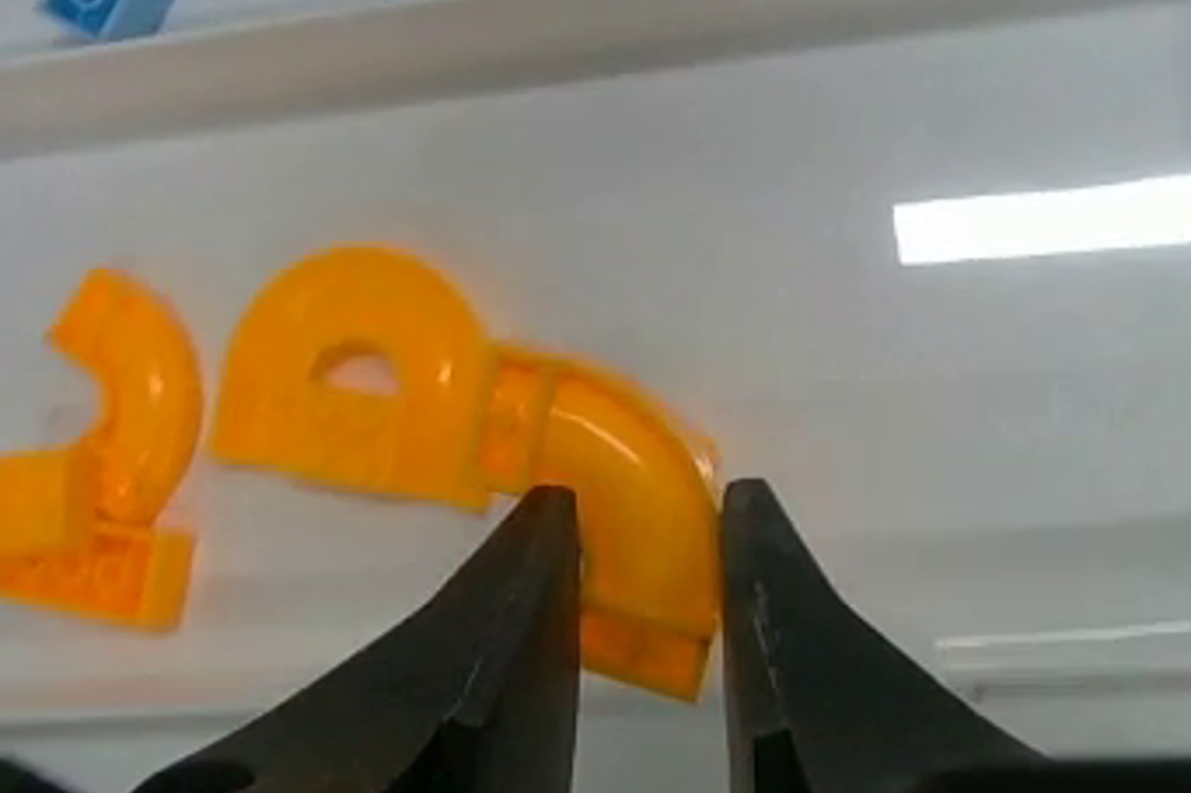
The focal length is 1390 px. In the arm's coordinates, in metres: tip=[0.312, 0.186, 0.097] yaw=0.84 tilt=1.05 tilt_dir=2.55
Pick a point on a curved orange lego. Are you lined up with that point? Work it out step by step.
Curved orange lego: pixel (626, 448)
Where the gripper would land if lowered vertically: (658, 514)
Gap right in the picture ~ -0.004 m
Gap up in the picture ~ 0.007 m
Picture right, in the arm's axes = (cos(yaw), sin(yaw)) = (cos(0.84), sin(0.84)) = (0.667, 0.745)
Picture up, in the arm's axes = (-sin(yaw), cos(yaw)) = (-0.745, 0.667)
Move = gap right * picture right + gap up * picture up = -0.004 * (0.667, 0.745) + 0.007 * (-0.745, 0.667) = (-0.008, 0.002) m
Target = tip + move = (0.312, 0.186) + (-0.008, 0.002) = (0.304, 0.188) m
Distance to move = sqrt((-0.008)**2 + 0.002**2) = 0.008 m
Lined up (within 0.02 m)? 0.008 < 0.02, so yes
